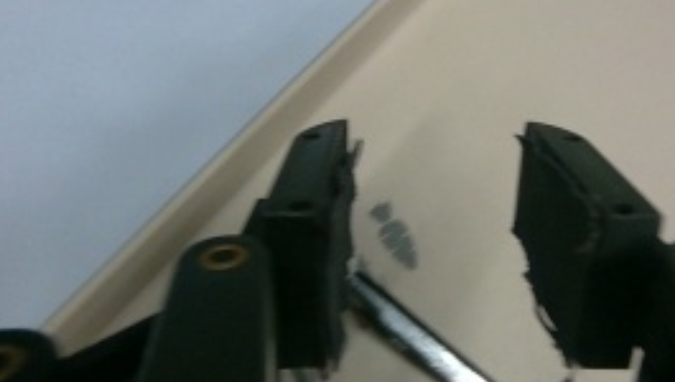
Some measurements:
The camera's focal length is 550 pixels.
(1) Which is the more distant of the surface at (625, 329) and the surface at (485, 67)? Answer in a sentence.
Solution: Of the surface at (625, 329) and the surface at (485, 67), the one with the larger depth is the surface at (485, 67).
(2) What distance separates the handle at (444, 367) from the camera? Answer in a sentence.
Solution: The handle at (444, 367) sits 14.4 cm from the camera.
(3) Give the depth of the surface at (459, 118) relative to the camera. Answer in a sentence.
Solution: From where the picture was taken, the surface at (459, 118) is about 16.7 cm away.
